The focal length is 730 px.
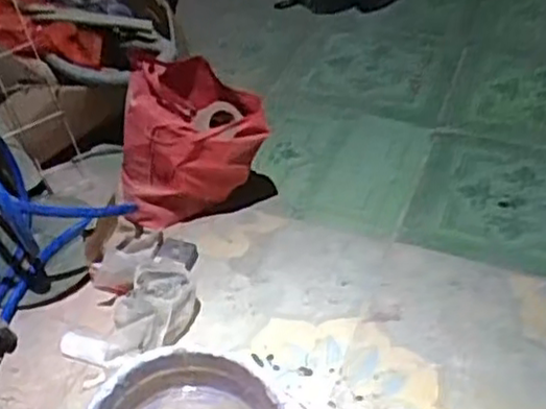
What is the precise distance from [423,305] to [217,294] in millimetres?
360

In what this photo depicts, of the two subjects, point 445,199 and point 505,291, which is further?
point 445,199

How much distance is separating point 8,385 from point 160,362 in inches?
22.02

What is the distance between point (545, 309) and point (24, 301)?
917mm

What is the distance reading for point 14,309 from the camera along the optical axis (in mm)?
1272

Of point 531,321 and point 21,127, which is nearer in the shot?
point 531,321

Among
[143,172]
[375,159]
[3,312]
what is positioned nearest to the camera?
[3,312]

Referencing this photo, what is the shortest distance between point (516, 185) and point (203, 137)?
643 millimetres

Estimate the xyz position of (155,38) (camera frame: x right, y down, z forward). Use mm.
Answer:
(-253, -353, 1556)

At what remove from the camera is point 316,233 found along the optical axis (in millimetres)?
1422

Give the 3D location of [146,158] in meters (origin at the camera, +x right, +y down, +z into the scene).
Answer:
(-0.238, -0.087, 1.360)

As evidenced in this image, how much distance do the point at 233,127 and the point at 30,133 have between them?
0.43 m

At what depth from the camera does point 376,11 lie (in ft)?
6.71

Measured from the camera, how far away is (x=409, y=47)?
6.438 feet

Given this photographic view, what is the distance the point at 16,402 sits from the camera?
1148 millimetres

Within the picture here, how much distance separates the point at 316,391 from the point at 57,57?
2.722ft

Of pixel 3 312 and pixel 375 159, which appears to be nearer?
pixel 3 312

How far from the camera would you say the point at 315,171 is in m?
1.57

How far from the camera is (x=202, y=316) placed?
127.8cm

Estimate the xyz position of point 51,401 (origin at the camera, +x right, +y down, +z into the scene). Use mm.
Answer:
(-363, 323, 1150)

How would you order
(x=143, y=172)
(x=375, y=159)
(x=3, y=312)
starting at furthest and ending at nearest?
(x=375, y=159) → (x=143, y=172) → (x=3, y=312)

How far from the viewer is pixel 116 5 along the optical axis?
1671mm

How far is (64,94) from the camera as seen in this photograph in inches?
56.61
